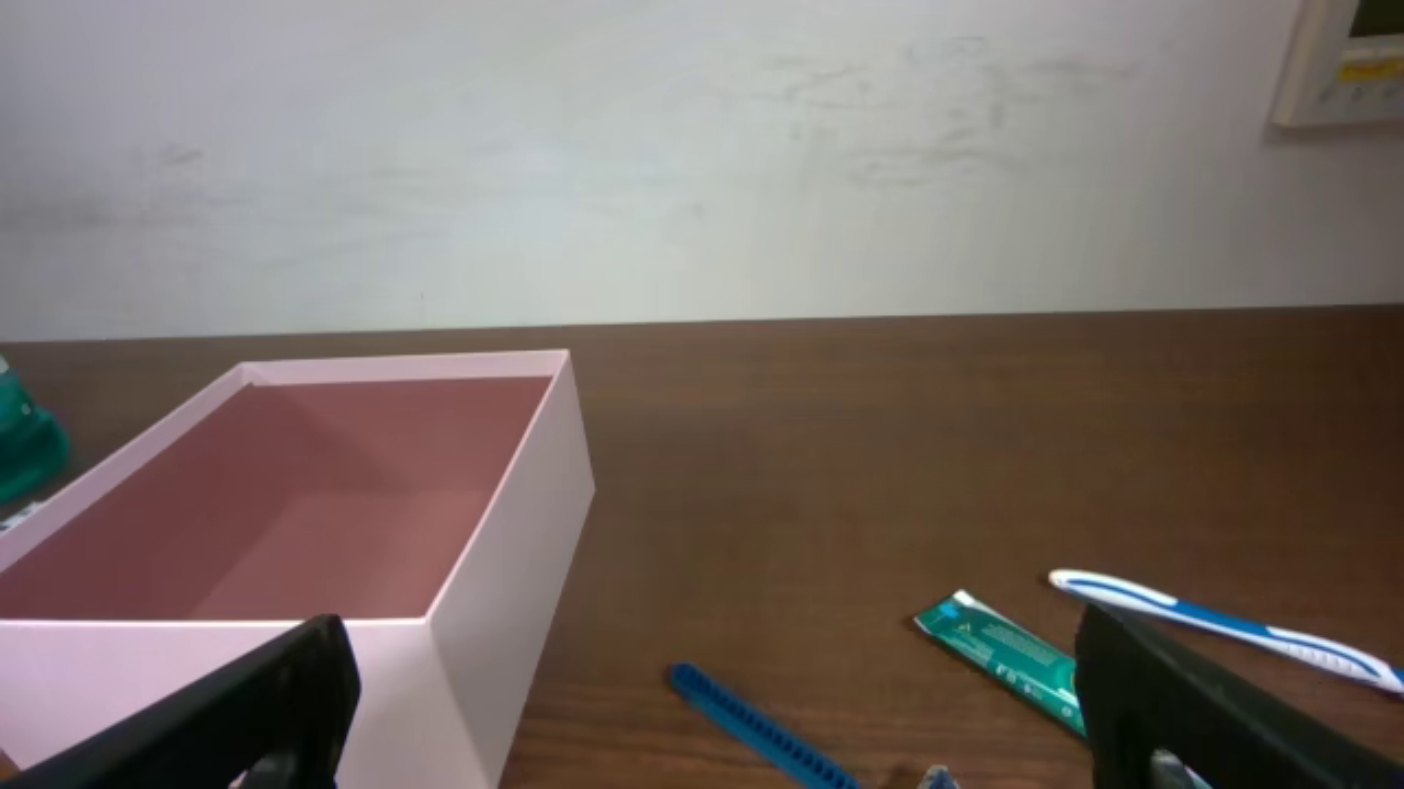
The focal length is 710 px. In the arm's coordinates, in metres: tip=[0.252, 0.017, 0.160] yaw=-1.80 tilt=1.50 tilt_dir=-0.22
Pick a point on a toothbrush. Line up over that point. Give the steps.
Toothbrush: pixel (1339, 658)
Where the gripper would land: below the picture
Error right in the picture ~ 0.237 m
Error up in the picture ~ 0.127 m
Picture right, in the arm's axes = (cos(yaw), sin(yaw)) = (cos(-1.80), sin(-1.80)) = (-0.227, -0.974)
Picture up, in the arm's axes = (-sin(yaw), cos(yaw)) = (0.974, -0.227)
Move = error right * picture right + error up * picture up = 0.237 * (-0.227, -0.974) + 0.127 * (0.974, -0.227) = (0.070, -0.260) m
Goal = tip + move = (0.252, 0.017) + (0.070, -0.260) = (0.322, -0.243) m
Length of the move = sqrt(0.070**2 + (-0.260)**2) = 0.269 m
Lined up to begin with (within 0.02 m)? 0.269 >= 0.02, so no
